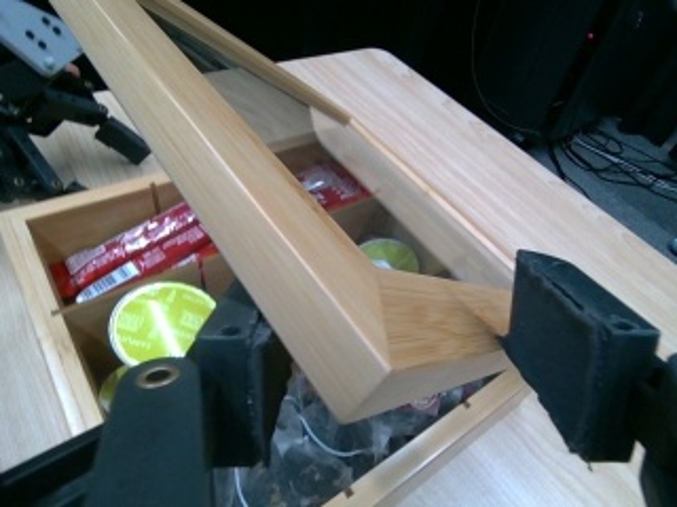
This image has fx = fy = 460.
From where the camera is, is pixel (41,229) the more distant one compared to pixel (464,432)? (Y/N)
Y.
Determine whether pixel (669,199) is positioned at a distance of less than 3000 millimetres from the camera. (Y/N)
Y.
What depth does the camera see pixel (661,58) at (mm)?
Approx. 1716 millimetres.
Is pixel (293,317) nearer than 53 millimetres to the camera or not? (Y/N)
N.
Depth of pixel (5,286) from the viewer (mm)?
Approx. 309 millimetres.
